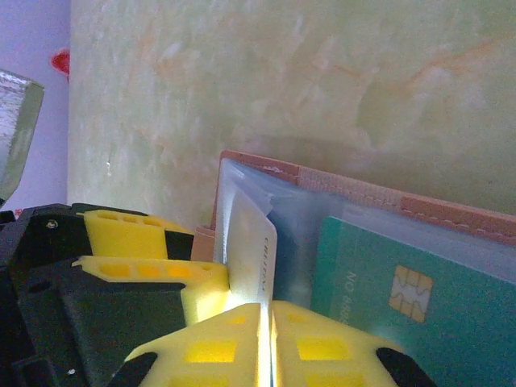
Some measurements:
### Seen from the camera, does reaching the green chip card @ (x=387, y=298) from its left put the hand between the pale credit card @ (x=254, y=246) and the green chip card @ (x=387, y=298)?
Yes.

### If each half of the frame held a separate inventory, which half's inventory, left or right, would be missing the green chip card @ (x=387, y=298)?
Left.

